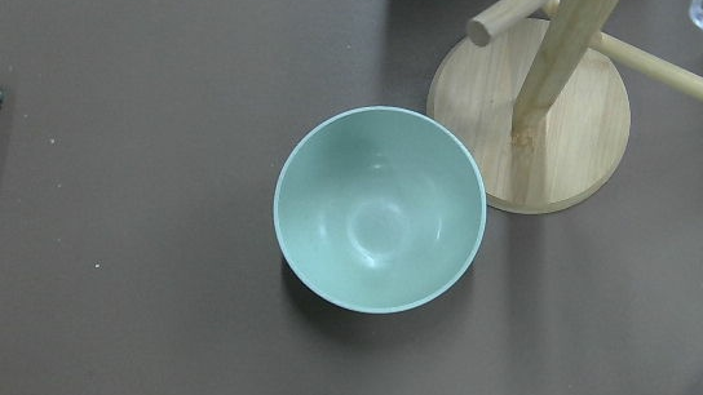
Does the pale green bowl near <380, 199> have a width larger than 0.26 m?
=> No.
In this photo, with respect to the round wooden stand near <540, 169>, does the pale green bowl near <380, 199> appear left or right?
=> Left.
